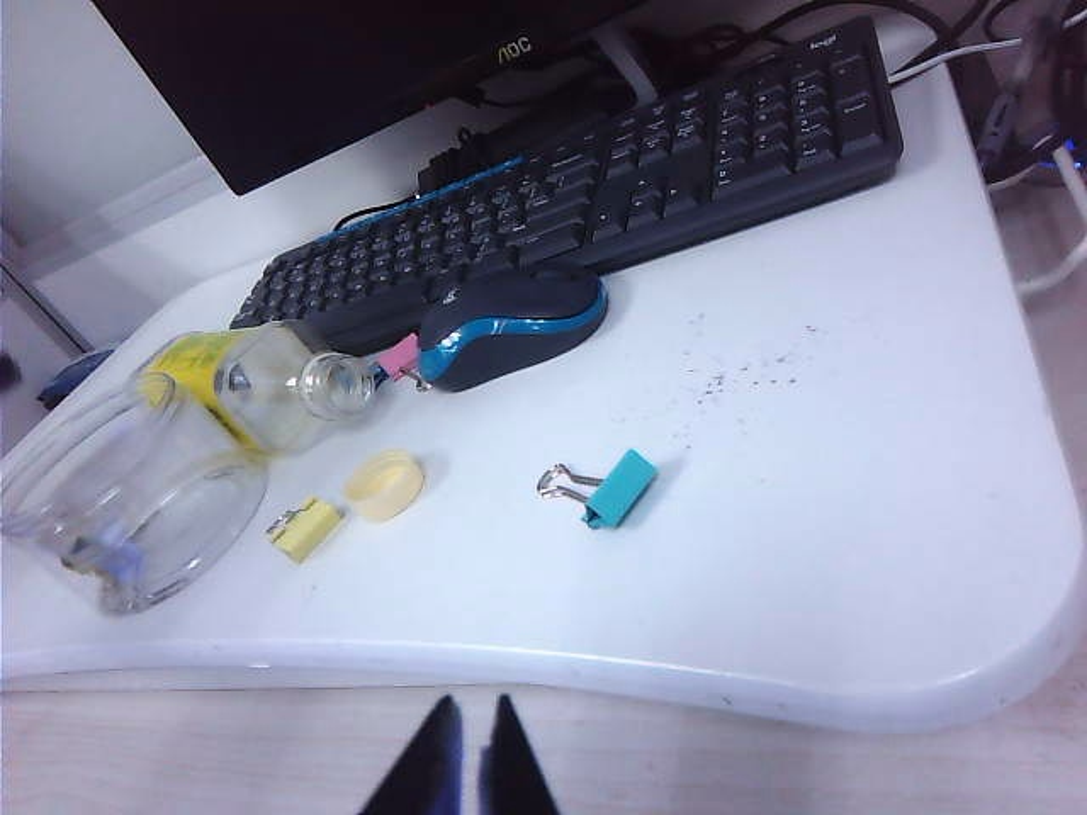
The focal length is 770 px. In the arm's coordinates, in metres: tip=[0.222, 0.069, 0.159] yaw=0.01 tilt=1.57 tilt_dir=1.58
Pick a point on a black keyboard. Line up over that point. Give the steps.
Black keyboard: pixel (775, 136)
Spot straight below the gripper: below the image
Error right in the image ≈ 0.096 m
Error up in the image ≈ 0.316 m
Image right, in the arm's axes = (cos(yaw), sin(yaw)) = (cos(0.01), sin(0.01)) = (1.000, 0.010)
Image up, in the arm's axes = (-sin(yaw), cos(yaw)) = (-0.010, 1.000)
Move = error right × image right + error up × image up = 0.096 × (1.000, 0.010) + 0.316 × (-0.010, 1.000) = (0.093, 0.317) m
Target = tip + move = (0.222, 0.069) + (0.093, 0.317) = (0.315, 0.386) m
Distance to move = √(0.093² + 0.317²) = 0.330 m
Lined up before the move (within 0.02 m)? 0.330 ≥ 0.02, so no
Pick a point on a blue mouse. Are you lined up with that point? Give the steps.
Blue mouse: pixel (496, 326)
Spot straight below the gripper: below the image
Error right in the image ≈ -0.049 m
Error up in the image ≈ 0.249 m
Image right, in the arm's axes = (cos(yaw), sin(yaw)) = (cos(0.01), sin(0.01)) = (1.000, 0.010)
Image up, in the arm's axes = (-sin(yaw), cos(yaw)) = (-0.010, 1.000)
Move = error right × image right + error up × image up = -0.049 × (1.000, 0.010) + 0.249 × (-0.010, 1.000) = (-0.051, 0.249) m
Target = tip + move = (0.222, 0.069) + (-0.051, 0.249) = (0.171, 0.318) m
Distance to move = √((-0.051)² + 0.249²) = 0.254 m
Lined up (within 0.02 m)? 0.254 ≥ 0.02, so no
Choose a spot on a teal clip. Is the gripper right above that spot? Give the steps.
Teal clip: pixel (617, 493)
Spot straight below the gripper: below the image
Error right in the image ≈ -0.007 m
Error up in the image ≈ 0.134 m
Image right, in the arm's axes = (cos(yaw), sin(yaw)) = (cos(0.01), sin(0.01)) = (1.000, 0.010)
Image up, in the arm's axes = (-sin(yaw), cos(yaw)) = (-0.010, 1.000)
Move = error right × image right + error up × image up = -0.007 × (1.000, 0.010) + 0.134 × (-0.010, 1.000) = (-0.008, 0.134) m
Target = tip + move = (0.222, 0.069) + (-0.008, 0.134) = (0.214, 0.203) m
Distance to move = √((-0.008)² + 0.134²) = 0.134 m
Lined up (within 0.02 m)? 0.134 ≥ 0.02, so no
